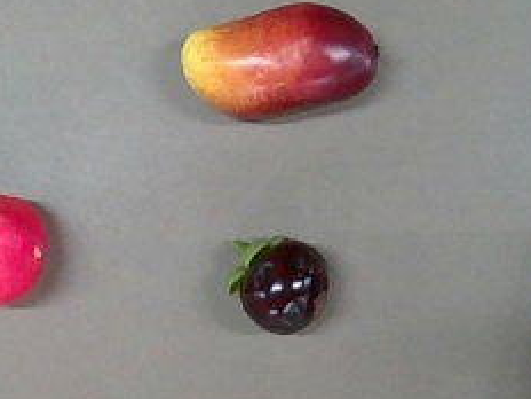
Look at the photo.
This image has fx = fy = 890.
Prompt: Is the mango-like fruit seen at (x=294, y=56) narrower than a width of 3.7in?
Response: yes

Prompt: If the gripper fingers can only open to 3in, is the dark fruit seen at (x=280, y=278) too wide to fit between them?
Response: no

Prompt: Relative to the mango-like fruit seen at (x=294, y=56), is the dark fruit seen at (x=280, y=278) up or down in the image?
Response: down

